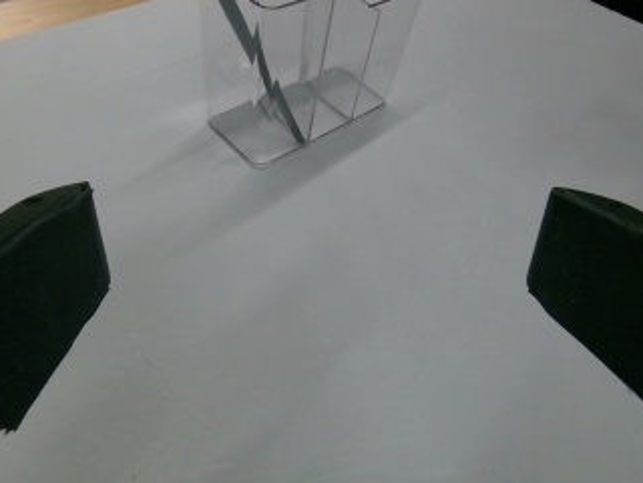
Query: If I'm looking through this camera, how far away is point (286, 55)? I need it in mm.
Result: ~218 millimetres
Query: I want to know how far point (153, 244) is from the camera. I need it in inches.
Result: ~9.0 inches
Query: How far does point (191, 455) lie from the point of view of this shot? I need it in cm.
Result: ~17.1 centimetres
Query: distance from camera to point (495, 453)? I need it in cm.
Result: ~19.2 centimetres
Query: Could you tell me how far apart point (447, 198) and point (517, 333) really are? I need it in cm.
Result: ~9.4 centimetres
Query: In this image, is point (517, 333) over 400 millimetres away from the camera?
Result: nope
